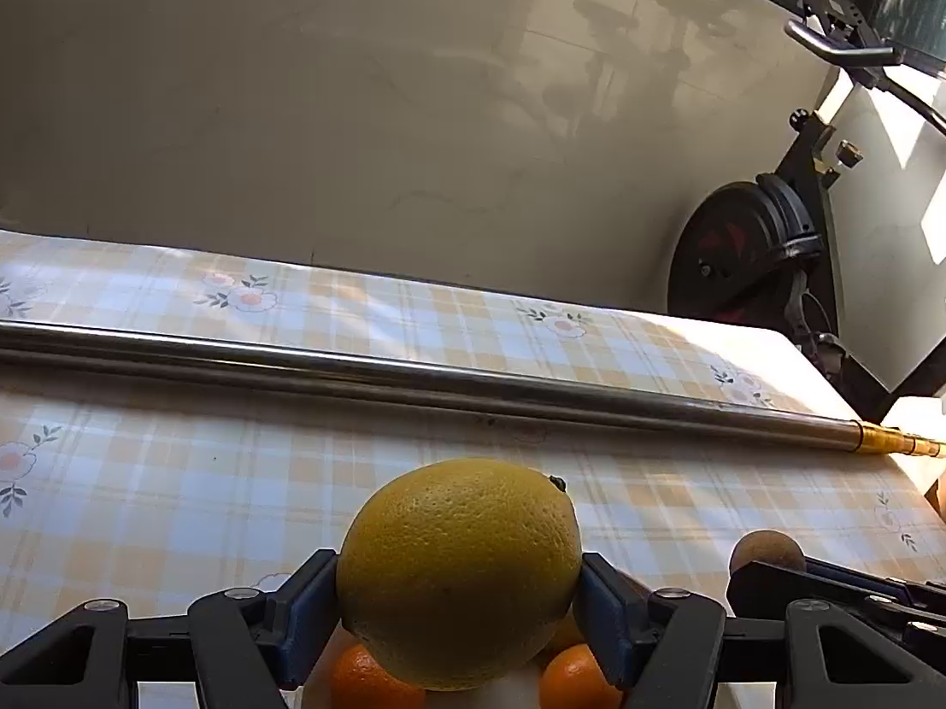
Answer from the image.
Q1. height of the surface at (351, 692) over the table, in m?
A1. ~0.021 m.

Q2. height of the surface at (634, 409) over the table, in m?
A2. ~0.021 m.

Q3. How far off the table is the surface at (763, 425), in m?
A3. ~0.021 m.

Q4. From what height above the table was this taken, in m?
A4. ~0.253 m.

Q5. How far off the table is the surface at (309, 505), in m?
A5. ~0.000 m.

